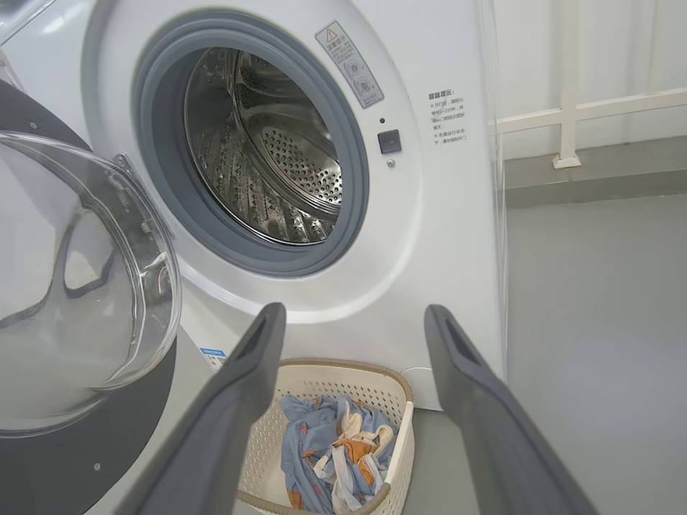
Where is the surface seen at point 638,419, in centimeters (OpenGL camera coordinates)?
(41.5, -22.8, -47.7)

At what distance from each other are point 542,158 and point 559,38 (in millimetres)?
320

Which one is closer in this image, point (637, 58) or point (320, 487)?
point (320, 487)

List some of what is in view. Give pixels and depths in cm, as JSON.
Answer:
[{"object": "basket", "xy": [331, 375], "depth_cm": 56.3}, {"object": "low ledge", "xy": [639, 179], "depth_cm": 89.3}]

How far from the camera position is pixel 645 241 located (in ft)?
2.59

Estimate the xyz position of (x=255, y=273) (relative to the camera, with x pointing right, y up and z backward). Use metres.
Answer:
(-0.134, -0.025, -0.535)

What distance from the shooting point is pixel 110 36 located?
1.260ft

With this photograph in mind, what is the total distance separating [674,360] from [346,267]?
542mm

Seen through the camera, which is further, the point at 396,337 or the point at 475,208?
the point at 396,337

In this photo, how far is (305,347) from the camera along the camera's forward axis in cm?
57.1

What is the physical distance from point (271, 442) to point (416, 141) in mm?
509

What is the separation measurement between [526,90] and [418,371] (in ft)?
2.81

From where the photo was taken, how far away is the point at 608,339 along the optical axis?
60.1cm

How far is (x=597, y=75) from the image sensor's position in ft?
2.97

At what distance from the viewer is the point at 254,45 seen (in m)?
0.33

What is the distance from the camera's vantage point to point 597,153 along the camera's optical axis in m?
1.02

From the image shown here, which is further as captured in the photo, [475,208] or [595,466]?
[595,466]

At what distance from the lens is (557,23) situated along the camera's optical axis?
84.2 centimetres
